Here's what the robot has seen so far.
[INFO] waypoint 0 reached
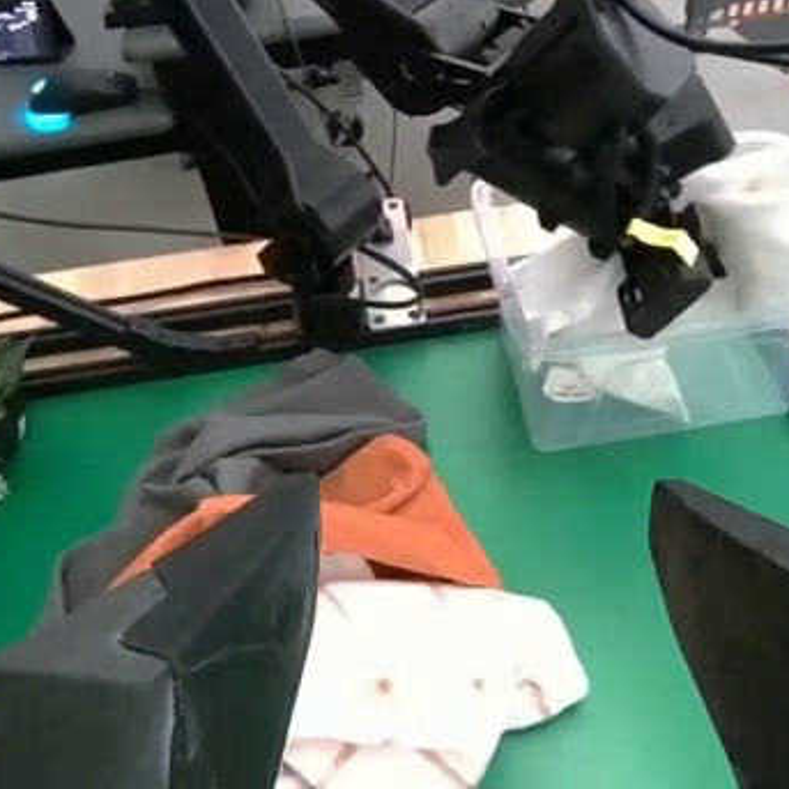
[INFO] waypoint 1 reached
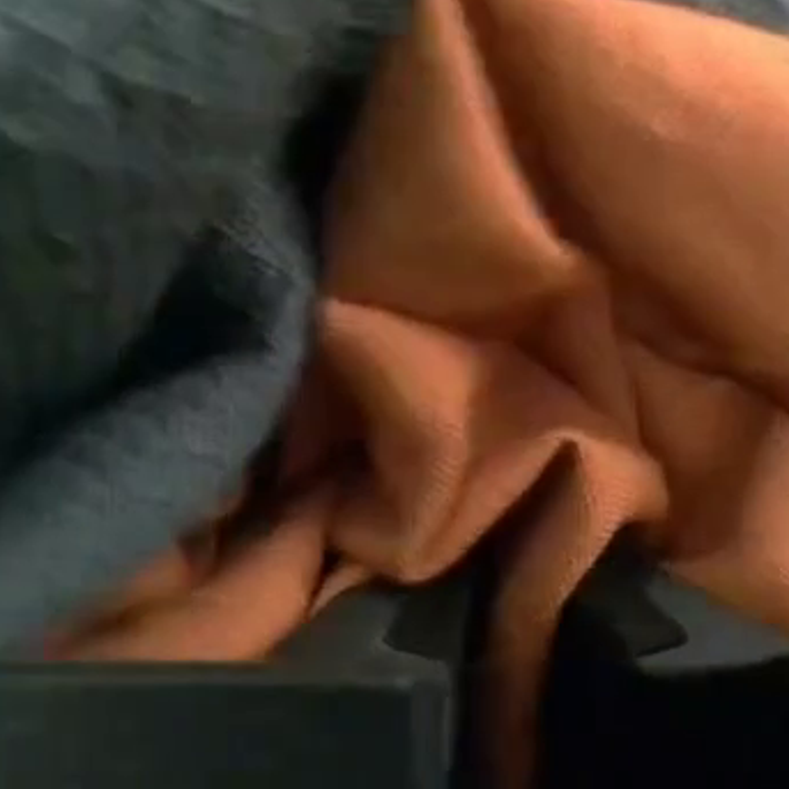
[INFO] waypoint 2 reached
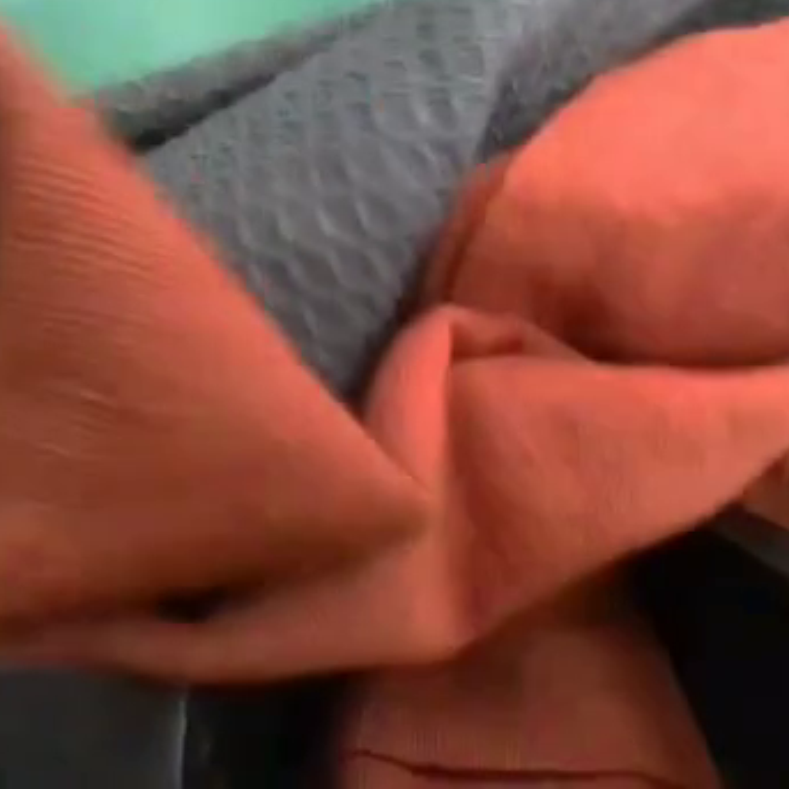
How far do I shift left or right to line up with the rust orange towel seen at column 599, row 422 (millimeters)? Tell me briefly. Estimate: 5 mm to the right.
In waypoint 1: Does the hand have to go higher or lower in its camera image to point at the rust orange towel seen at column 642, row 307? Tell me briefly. It's up.
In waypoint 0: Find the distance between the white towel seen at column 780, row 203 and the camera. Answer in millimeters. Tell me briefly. Depth: 464 mm.
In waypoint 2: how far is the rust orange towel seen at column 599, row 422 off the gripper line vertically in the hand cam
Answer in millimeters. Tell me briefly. Nudge it 30 mm up.
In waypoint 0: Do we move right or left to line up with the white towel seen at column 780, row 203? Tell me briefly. I'm going with right.
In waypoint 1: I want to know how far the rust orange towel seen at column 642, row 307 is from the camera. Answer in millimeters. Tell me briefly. Around 91 mm.
